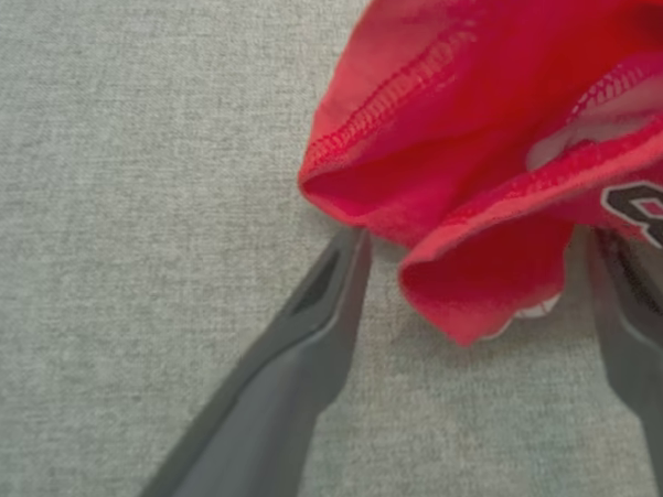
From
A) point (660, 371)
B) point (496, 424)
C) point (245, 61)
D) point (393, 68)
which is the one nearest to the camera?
point (660, 371)

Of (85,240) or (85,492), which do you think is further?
(85,240)

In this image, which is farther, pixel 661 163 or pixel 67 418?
pixel 67 418

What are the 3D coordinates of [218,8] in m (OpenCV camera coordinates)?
(-0.037, -0.080, 0.185)

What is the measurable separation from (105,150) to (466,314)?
0.344 feet

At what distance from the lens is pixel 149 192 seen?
0.484 ft

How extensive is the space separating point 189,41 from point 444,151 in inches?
4.33

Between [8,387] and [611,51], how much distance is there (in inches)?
5.26

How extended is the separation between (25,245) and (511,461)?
0.122 metres

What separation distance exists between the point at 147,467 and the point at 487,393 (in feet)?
0.233

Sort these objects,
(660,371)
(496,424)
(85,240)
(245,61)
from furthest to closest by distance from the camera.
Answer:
(245,61)
(85,240)
(496,424)
(660,371)

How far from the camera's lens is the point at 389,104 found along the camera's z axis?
0.095 m

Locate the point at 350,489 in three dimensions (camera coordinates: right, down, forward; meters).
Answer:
(0.004, 0.049, 0.114)

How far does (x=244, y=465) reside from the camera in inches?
2.69

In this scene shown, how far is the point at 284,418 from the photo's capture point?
0.074 meters

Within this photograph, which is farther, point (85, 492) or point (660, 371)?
point (85, 492)

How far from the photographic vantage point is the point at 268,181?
147 millimetres

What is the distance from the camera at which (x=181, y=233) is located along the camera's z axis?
14.1 cm

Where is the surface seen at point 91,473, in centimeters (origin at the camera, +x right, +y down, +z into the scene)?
(-4.6, 4.4, 11.9)

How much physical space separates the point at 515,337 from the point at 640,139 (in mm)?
65

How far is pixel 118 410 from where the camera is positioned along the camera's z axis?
124mm

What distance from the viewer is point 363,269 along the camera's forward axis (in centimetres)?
9.9

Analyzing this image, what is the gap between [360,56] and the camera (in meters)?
0.095
